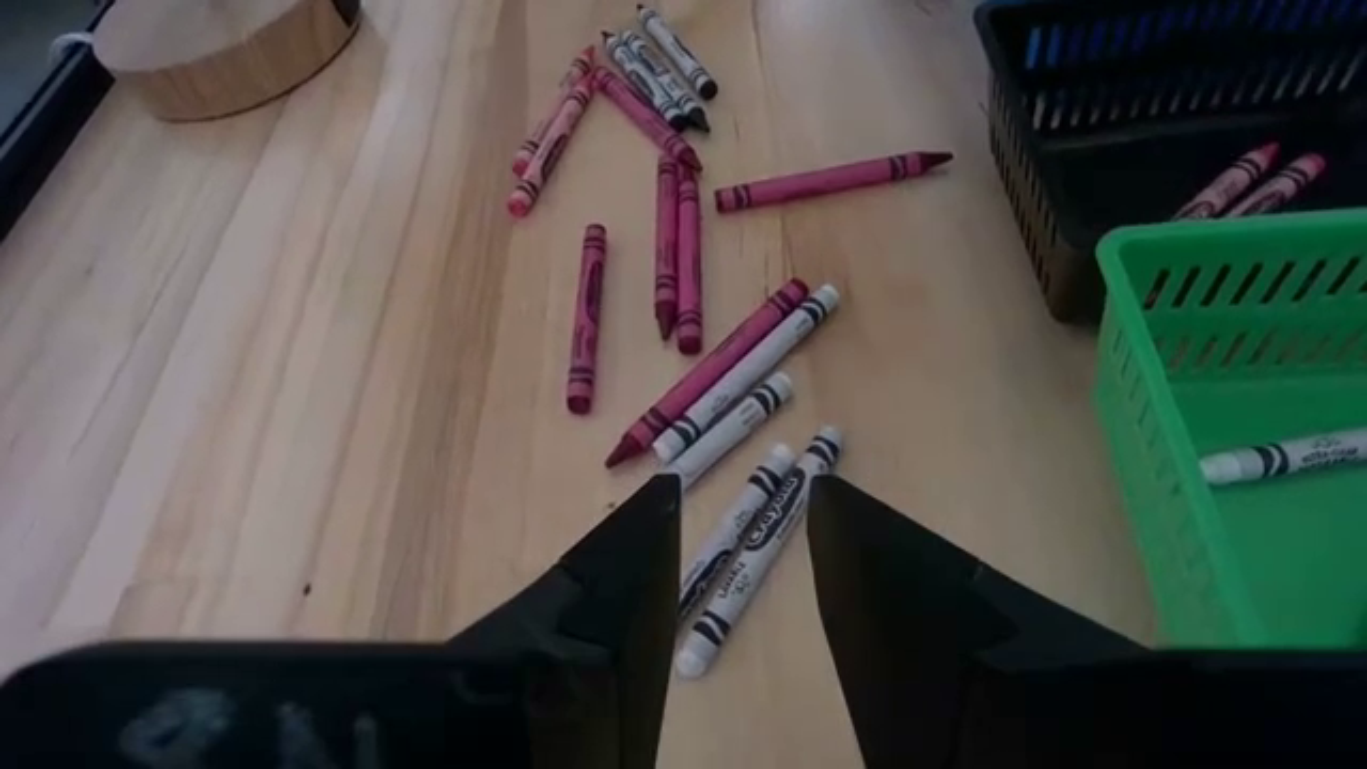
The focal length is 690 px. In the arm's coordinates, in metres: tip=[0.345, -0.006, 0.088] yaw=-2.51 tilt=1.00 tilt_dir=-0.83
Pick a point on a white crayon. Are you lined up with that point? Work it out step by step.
White crayon: pixel (784, 509)
Going straight down, the gripper lands at: (786, 667)
Offset right in the picture ≈ 0.004 m
Offset up in the picture ≈ 0.041 m
Picture right, in the arm's axes = (cos(yaw), sin(yaw)) = (cos(-2.51), sin(-2.51)) = (-0.807, -0.590)
Picture up, in the arm's axes = (-sin(yaw), cos(yaw)) = (0.590, -0.807)
Move = offset right · picture right + offset up · picture up = 0.004 · (-0.807, -0.590) + 0.041 · (0.590, -0.807) = (0.021, -0.035) m
New position = tip + move = (0.345, -0.006) + (0.021, -0.035) = (0.366, -0.041) m
Length of the move = √(0.021² + (-0.035)²) = 0.041 m
Lined up (within 0.02 m)? 0.041 ≥ 0.02, so no
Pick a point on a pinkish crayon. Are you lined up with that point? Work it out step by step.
Pinkish crayon: pixel (904, 167)
Going straight down, the gripper lands at: (786, 667)
Offset right in the picture ≈ 0.061 m
Offset up in the picture ≈ 0.177 m
Picture right, in the arm's axes = (cos(yaw), sin(yaw)) = (cos(-2.51), sin(-2.51)) = (-0.807, -0.590)
Picture up, in the arm's axes = (-sin(yaw), cos(yaw)) = (0.590, -0.807)
Move = offset right · picture right + offset up · picture up = 0.061 · (-0.807, -0.590) + 0.177 · (0.590, -0.807) = (0.055, -0.179) m
New position = tip + move = (0.345, -0.006) + (0.055, -0.179) = (0.400, -0.185) m
Length of the move = √(0.055² + (-0.179)²) = 0.187 m
Lined up (within 0.02 m)? 0.187 ≥ 0.02, so no
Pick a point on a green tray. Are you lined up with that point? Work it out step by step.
Green tray: pixel (1231, 362)
Going straight down, the gripper lands at: (786, 667)
Offset right in the picture ≈ 0.134 m
Offset up in the picture ≈ 0.073 m
Picture right, in the arm's axes = (cos(yaw), sin(yaw)) = (cos(-2.51), sin(-2.51)) = (-0.807, -0.590)
Picture up, in the arm's axes = (-sin(yaw), cos(yaw)) = (0.590, -0.807)
Move = offset right · picture right + offset up · picture up = 0.134 · (-0.807, -0.590) + 0.073 · (0.590, -0.807) = (-0.065, -0.138) m
New position = tip + move = (0.345, -0.006) + (-0.065, -0.138) = (0.280, -0.144) m
Length of the move = √((-0.065)² + (-0.138)²) = 0.153 m
Lined up (within 0.02 m)? 0.153 ≥ 0.02, so no
